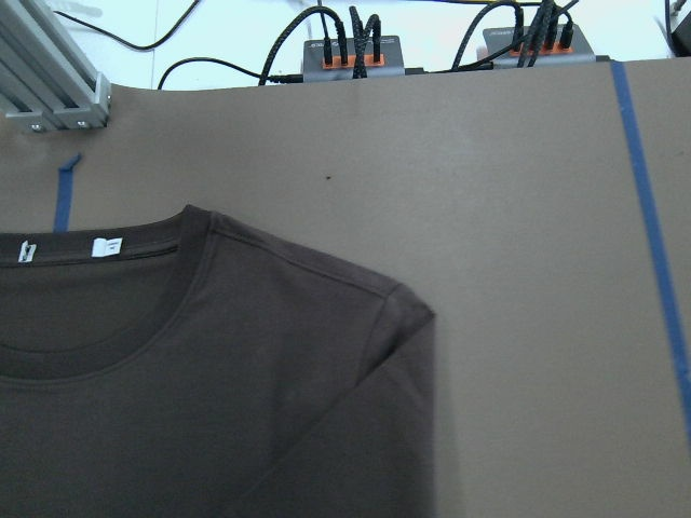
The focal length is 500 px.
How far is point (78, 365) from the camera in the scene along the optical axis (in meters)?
0.32

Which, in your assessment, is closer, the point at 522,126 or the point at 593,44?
the point at 522,126

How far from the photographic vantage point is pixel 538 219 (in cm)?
33.6

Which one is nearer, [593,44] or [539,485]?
[539,485]

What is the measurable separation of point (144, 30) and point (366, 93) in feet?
0.96

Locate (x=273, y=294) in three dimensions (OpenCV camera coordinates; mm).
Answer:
(-48, 24, 326)

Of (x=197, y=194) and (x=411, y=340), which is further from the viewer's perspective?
(x=197, y=194)

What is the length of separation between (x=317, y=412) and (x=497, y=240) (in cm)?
16.1

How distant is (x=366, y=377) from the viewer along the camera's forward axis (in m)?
0.31

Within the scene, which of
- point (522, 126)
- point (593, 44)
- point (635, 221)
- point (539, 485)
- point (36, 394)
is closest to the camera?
point (539, 485)

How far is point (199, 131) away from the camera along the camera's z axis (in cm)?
36.3

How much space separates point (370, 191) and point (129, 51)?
333mm

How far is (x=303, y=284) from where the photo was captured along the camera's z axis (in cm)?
32.7

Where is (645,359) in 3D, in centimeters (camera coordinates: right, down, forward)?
(18.4, 6.3, 30.8)

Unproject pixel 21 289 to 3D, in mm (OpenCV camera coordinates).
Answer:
(-216, 21, 330)

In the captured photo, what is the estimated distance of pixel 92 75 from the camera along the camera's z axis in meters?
0.34

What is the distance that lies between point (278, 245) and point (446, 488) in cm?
18.2

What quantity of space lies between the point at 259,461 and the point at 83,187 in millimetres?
224

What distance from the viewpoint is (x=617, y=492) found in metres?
0.29

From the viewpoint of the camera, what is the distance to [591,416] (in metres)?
0.30

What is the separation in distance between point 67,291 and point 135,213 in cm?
6.8

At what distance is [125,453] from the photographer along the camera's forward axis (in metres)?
0.30

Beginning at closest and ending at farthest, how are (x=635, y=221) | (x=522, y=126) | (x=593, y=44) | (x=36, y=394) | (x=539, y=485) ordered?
(x=539, y=485) → (x=36, y=394) → (x=635, y=221) → (x=522, y=126) → (x=593, y=44)
